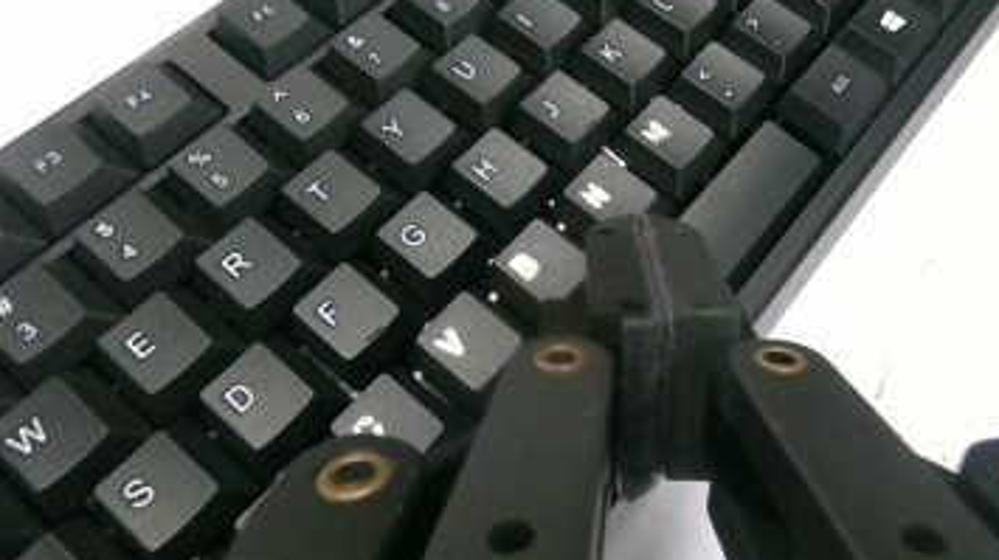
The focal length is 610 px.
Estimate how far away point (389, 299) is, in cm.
10.3
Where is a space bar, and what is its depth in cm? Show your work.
Position in the image: (741, 212)
Edges: (720, 174), (784, 229)
Apparent size = sqrt((784 - 720)^2 + (229 - 174)^2) = 84 px
Real size ≈ 1.6 cm
Distance from the camera = focal length * real size / apparent size = 610 * 1.6 / 84 = 11.6 cm
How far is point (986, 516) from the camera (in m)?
0.06
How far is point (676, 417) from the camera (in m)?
0.09
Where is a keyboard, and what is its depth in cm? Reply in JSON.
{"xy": [296, 212], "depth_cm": 10.9}
